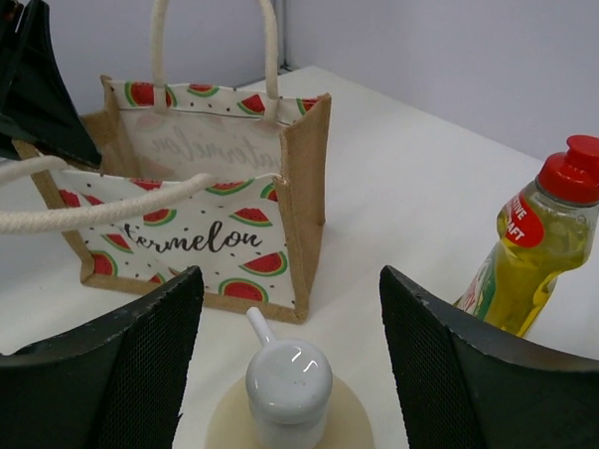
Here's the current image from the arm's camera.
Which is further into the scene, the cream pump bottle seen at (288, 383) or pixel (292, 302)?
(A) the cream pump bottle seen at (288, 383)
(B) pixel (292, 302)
B

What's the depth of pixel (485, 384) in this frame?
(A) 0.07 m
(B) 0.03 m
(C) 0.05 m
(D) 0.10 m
A

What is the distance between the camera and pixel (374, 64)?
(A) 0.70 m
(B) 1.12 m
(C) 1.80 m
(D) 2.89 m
A

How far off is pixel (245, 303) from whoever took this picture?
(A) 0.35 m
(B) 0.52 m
A

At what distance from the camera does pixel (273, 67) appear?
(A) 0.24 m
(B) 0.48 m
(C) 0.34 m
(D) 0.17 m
C

